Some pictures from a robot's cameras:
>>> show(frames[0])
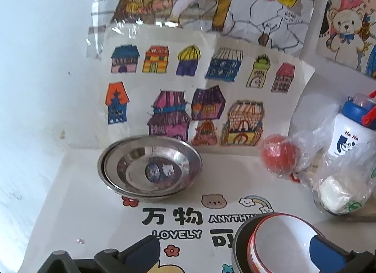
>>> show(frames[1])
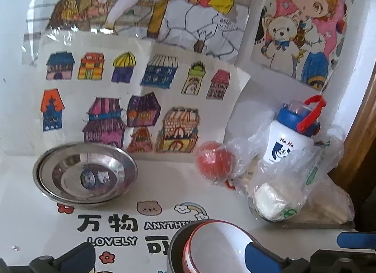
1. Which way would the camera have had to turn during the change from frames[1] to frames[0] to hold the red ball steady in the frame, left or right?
Right
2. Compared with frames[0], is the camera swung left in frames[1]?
No
